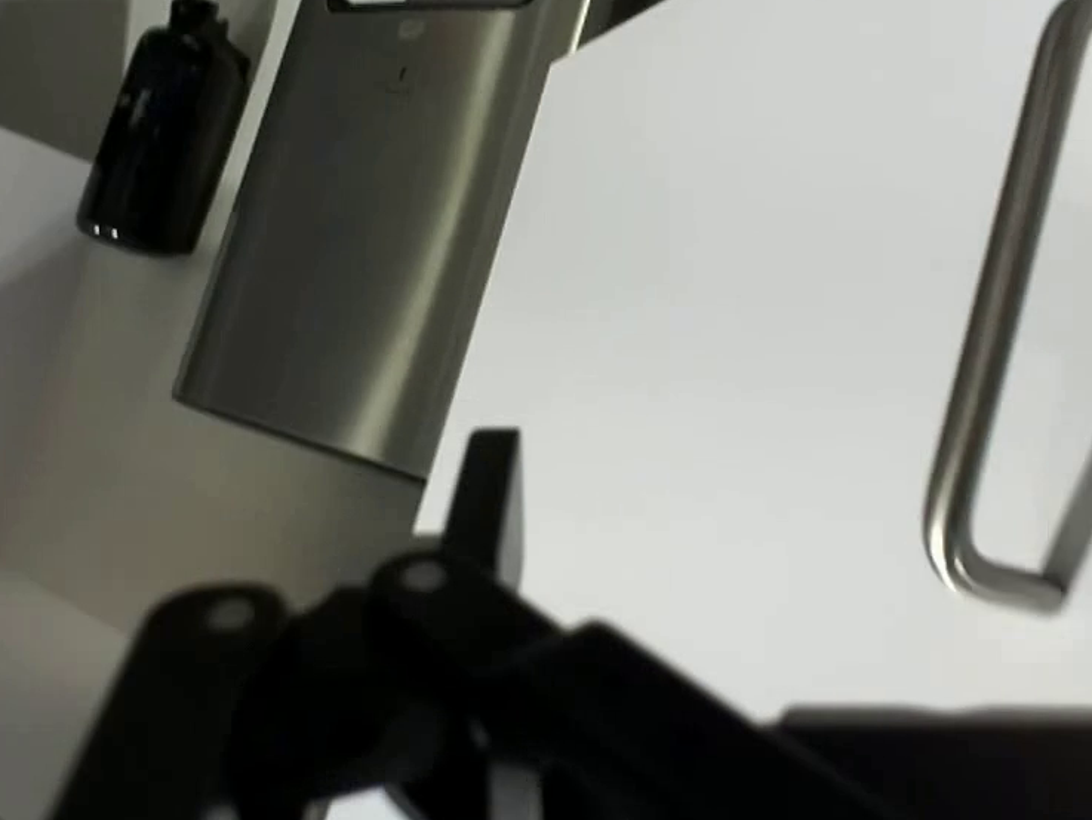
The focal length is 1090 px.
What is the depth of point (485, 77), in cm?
78.7
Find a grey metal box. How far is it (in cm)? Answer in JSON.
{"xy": [362, 224], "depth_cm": 81.4}
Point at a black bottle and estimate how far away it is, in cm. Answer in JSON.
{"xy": [169, 135], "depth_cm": 121.7}
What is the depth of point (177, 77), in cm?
121.5
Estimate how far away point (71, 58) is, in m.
1.556
